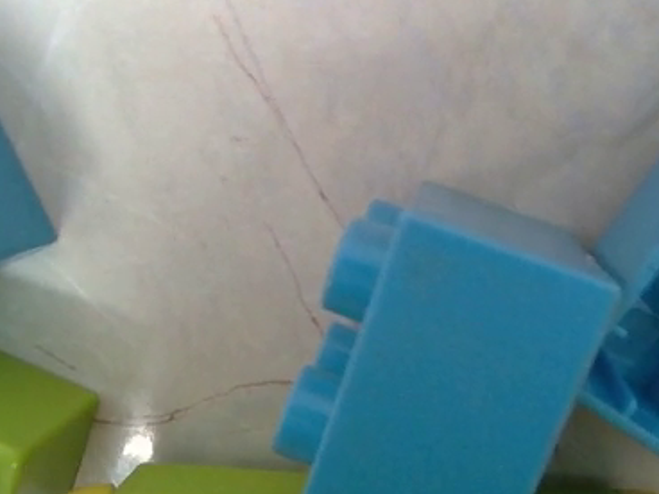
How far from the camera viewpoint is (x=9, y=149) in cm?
9.5

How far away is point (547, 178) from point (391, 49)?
0.96 inches

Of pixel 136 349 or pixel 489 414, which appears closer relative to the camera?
pixel 489 414

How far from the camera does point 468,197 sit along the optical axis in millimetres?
83

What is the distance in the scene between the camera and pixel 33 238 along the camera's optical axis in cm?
9.3

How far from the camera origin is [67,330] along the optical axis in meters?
0.100

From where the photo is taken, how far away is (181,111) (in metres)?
0.091

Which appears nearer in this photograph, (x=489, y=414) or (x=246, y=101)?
(x=489, y=414)

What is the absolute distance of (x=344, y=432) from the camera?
0.062 meters

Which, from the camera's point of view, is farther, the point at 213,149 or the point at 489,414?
the point at 213,149

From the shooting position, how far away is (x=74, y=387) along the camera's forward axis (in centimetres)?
10.0

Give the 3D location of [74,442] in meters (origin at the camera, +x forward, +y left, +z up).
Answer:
(0.098, 0.035, -0.027)

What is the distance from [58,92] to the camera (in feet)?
0.308

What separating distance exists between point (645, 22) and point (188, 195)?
59 millimetres

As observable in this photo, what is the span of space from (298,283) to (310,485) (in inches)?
1.33

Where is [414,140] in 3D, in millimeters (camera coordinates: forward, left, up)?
(87, -11, 13)

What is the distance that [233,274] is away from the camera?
94 mm

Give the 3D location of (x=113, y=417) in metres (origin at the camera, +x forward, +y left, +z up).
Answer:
(0.101, 0.031, -0.025)

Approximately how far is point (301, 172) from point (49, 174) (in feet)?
0.114

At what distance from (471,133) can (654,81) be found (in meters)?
0.022
